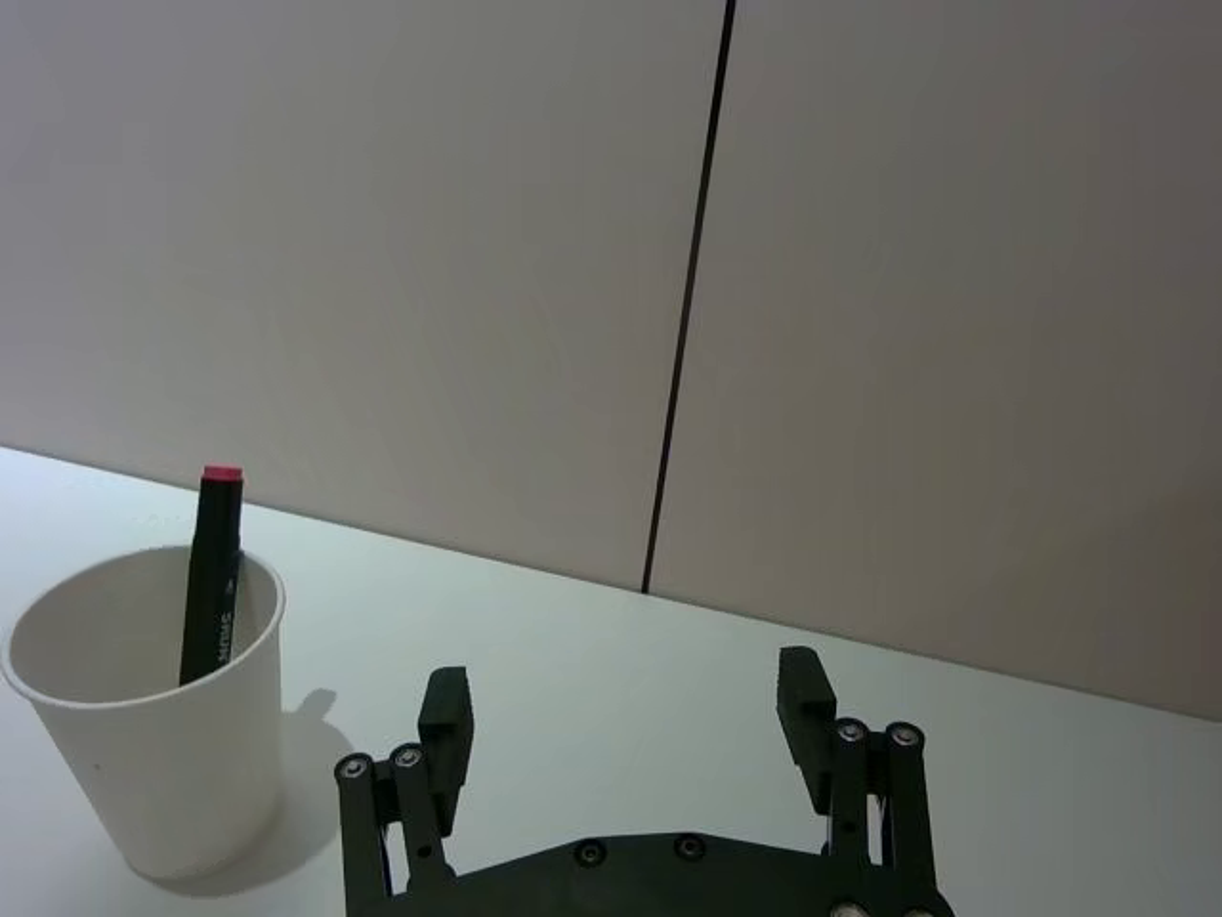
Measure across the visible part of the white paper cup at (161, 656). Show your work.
Actual size ~ 12.7 cm
Edges: (100, 563), (268, 819)
Apparent size = sqrt((268 - 100)**2 + (819 - 563)**2) = 306 px
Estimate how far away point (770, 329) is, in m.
0.397
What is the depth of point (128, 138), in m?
0.435
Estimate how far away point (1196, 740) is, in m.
0.434
